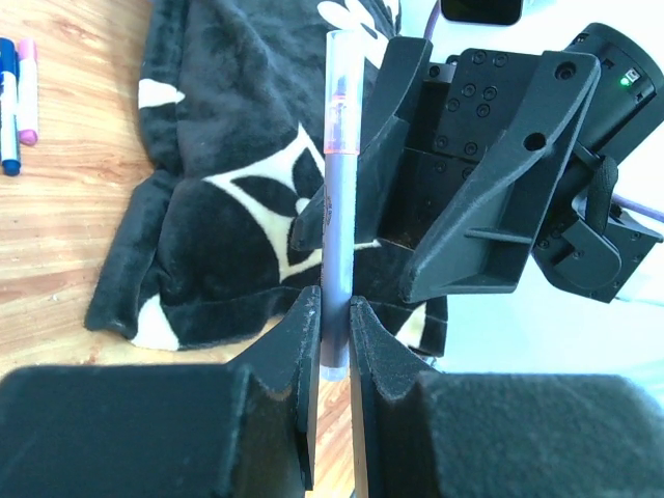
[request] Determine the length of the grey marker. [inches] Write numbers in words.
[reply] Five inches.
